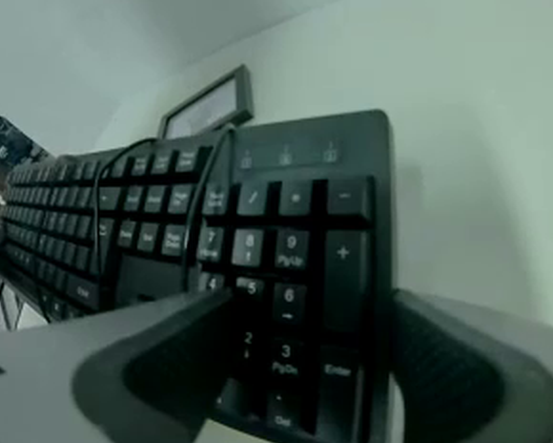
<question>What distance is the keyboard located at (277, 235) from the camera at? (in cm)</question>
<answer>11.2 centimeters</answer>
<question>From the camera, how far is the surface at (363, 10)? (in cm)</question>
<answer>29.6 centimeters</answer>
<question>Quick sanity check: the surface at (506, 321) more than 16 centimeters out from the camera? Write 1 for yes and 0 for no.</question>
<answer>0</answer>
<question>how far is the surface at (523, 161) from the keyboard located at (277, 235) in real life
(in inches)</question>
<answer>6.4 inches</answer>
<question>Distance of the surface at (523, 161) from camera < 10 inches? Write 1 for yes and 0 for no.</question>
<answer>1</answer>
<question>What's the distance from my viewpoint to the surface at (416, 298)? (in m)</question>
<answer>0.097 meters</answer>
